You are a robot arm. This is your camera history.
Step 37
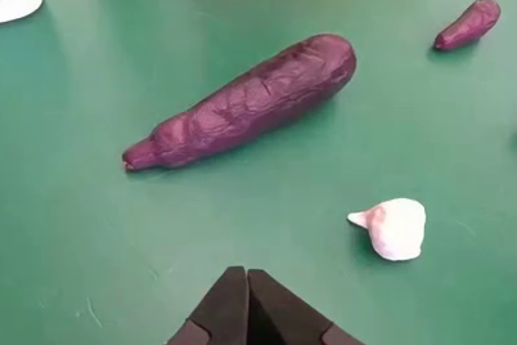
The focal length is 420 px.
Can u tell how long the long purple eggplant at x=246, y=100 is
Physically, the long purple eggplant at x=246, y=100 is about 6.2 inches in length.

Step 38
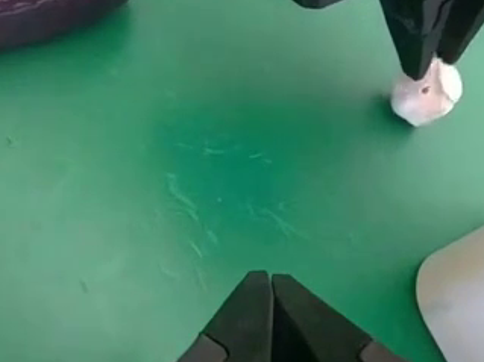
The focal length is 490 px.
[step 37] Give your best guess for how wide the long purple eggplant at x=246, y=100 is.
The long purple eggplant at x=246, y=100 measures 1.4 inches across.

